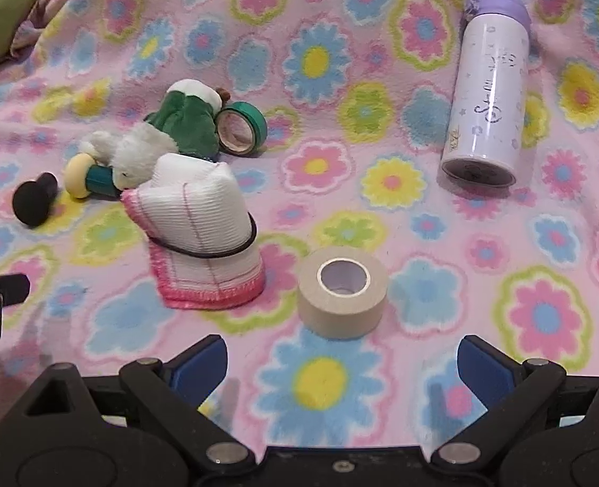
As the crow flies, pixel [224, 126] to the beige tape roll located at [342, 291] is 205 mm.
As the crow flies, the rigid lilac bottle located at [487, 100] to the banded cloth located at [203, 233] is 233 mm.
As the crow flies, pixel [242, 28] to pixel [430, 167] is 224 mm.
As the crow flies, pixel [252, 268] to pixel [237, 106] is 170 mm.
